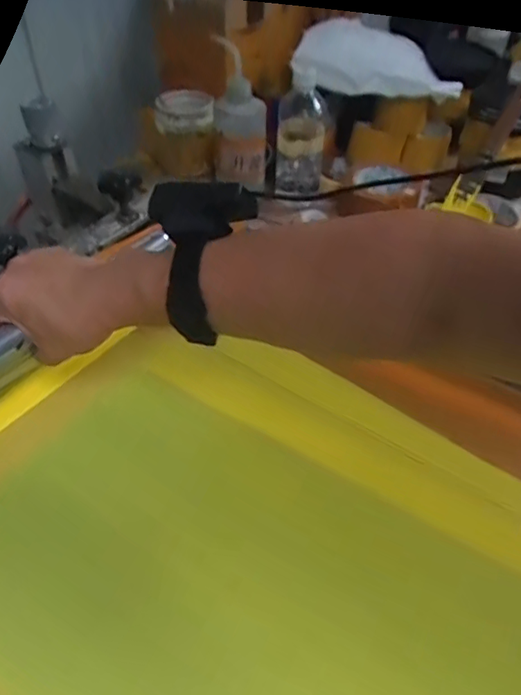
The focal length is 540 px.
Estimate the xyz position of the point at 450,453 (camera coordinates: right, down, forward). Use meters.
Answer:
(0.160, 0.089, 0.459)

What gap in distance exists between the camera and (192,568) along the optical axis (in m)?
0.390

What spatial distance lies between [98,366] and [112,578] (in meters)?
0.206

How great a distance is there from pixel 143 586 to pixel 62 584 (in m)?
0.058

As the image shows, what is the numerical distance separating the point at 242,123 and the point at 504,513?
544mm

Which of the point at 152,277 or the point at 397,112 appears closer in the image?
the point at 152,277

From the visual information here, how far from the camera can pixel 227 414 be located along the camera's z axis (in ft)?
1.588

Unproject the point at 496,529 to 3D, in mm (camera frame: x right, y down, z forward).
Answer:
(179, 138, 414)

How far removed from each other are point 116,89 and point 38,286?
2.713ft

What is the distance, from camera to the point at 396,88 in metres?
0.746

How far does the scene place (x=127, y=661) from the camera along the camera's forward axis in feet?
1.162

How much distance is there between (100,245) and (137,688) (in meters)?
0.405

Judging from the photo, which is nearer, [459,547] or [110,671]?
[110,671]

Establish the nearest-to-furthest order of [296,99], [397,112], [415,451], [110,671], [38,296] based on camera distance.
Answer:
[110,671] → [38,296] → [415,451] → [296,99] → [397,112]

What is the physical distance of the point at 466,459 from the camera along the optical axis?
0.456m

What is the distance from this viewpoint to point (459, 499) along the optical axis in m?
0.430

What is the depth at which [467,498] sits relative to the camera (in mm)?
431

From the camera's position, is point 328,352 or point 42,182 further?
point 42,182

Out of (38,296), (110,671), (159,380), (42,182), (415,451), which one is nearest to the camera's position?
(110,671)

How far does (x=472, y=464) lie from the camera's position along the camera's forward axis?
451 mm

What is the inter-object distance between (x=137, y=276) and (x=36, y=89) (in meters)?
0.756

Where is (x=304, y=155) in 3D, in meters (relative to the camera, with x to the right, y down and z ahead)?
(0.059, -0.258, 0.733)

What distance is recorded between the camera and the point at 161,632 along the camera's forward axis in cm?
36.7
